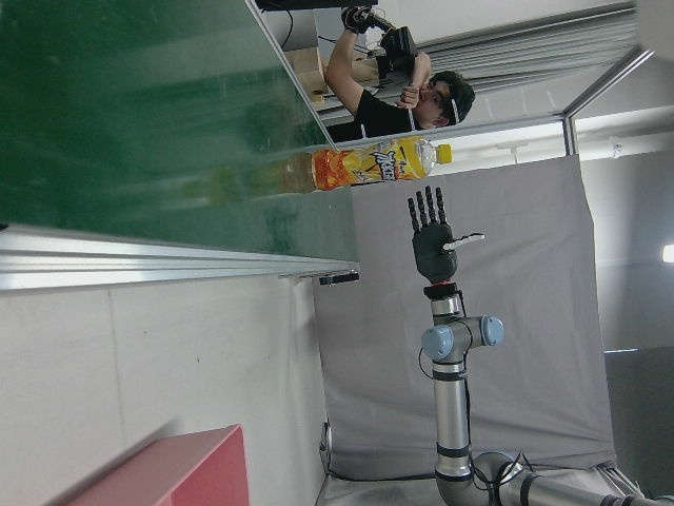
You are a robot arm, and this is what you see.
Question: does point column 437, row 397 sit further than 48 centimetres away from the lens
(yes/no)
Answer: Yes

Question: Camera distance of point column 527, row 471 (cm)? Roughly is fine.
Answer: Around 119 centimetres.

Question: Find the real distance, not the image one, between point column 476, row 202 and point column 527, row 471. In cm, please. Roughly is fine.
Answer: Best guess: 83 centimetres.

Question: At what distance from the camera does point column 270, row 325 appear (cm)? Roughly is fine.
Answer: Somewhere near 113 centimetres.

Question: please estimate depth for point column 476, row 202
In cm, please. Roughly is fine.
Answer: Looks like 163 centimetres.

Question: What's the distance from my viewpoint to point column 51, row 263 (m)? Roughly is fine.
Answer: I'd estimate 0.17 metres.

